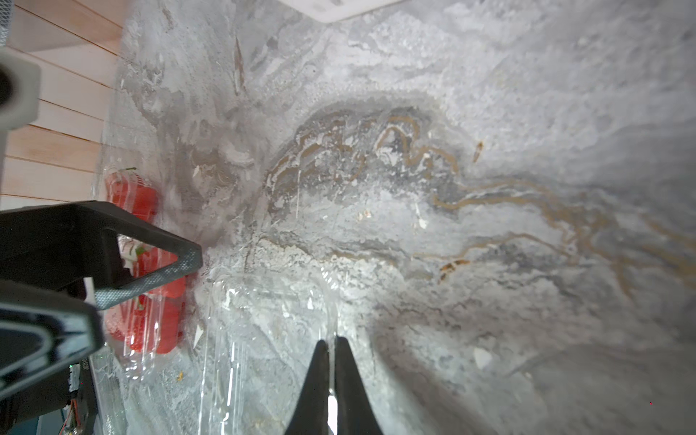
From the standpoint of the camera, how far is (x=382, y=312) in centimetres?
10.5

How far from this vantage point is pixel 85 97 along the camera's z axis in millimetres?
502

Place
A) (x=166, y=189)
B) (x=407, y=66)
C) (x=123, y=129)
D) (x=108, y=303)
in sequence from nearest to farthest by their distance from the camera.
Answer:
(x=407, y=66)
(x=108, y=303)
(x=166, y=189)
(x=123, y=129)

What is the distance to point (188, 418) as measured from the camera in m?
0.190

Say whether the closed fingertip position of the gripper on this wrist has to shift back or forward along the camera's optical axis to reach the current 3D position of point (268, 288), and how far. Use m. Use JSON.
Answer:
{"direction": "forward", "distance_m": 0.055}

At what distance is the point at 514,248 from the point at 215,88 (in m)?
0.249

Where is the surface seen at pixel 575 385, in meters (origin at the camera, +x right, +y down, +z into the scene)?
(0.068, 0.045, 0.069)

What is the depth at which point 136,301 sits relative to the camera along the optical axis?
7.09 inches

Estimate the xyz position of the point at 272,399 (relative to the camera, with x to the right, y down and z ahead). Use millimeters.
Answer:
(-35, 98, 138)

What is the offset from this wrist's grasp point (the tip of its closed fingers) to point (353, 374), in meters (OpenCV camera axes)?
(0.005, -0.005, -0.021)

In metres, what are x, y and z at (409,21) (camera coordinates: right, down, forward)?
(0.035, -0.083, 0.112)

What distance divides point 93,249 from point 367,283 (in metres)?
0.169

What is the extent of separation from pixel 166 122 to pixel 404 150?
30.1 cm

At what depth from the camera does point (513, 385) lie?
0.077 m

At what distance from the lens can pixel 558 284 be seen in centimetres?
7.3

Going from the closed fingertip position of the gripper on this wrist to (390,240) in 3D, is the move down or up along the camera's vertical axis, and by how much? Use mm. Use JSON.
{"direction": "up", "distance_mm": 40}

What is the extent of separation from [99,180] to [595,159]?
695mm

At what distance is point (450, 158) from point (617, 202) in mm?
47

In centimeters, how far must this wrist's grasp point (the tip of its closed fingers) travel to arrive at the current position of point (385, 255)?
4.2

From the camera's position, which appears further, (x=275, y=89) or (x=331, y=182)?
(x=275, y=89)

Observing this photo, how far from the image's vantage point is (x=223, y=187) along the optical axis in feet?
0.639

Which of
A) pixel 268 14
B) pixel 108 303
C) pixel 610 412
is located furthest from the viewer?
pixel 268 14

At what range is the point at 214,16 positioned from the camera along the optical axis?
239mm

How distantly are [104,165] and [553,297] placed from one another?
0.650 m

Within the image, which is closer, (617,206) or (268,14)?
(617,206)

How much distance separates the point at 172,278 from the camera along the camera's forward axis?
0.500ft

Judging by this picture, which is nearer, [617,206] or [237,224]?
[617,206]
